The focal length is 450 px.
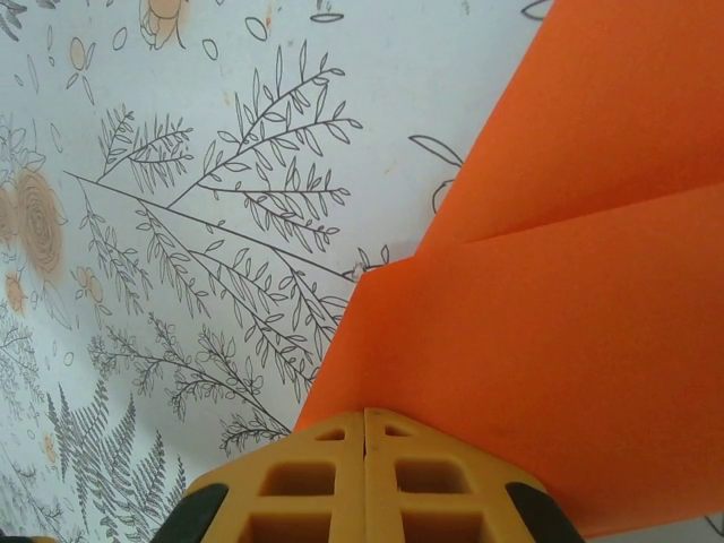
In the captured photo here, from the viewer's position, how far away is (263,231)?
0.338 ft

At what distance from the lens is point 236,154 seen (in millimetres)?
103

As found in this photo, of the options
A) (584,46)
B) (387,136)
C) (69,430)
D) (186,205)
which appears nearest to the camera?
(584,46)

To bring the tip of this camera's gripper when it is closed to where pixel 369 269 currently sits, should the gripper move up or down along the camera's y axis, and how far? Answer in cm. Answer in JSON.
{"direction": "up", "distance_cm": 3.4}

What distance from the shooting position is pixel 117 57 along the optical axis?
0.408ft

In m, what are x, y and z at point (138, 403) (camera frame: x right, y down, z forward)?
(-0.080, 0.047, 0.157)

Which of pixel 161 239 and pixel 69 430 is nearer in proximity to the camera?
pixel 161 239

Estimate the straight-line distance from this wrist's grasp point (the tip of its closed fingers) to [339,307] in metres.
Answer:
0.03

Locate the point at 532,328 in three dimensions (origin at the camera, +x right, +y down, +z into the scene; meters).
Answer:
(0.025, 0.009, 0.066)

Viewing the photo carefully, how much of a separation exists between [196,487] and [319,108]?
0.226 feet

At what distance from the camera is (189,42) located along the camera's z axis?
0.346ft

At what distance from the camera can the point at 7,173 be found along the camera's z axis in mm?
189

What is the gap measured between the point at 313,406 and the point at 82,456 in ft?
0.54

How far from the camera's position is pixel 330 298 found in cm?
9.5

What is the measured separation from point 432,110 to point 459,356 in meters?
0.04

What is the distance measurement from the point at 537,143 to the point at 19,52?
18.8 cm

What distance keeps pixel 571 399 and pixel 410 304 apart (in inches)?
1.16

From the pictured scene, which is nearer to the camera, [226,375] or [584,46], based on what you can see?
[584,46]

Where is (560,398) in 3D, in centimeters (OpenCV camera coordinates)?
(2.9, 1.9, 6.6)

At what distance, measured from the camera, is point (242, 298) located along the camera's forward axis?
112 millimetres

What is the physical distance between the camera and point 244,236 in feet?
0.35

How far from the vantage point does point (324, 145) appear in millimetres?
88

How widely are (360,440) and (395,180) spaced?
0.05 m

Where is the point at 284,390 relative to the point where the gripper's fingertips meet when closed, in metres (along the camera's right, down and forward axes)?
(-0.020, -0.005, 0.016)

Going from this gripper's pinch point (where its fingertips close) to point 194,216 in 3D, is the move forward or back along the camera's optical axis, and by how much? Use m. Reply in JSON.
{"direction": "forward", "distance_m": 0.024}

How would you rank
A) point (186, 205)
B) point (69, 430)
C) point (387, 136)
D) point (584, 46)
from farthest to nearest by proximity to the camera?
point (69, 430), point (186, 205), point (387, 136), point (584, 46)
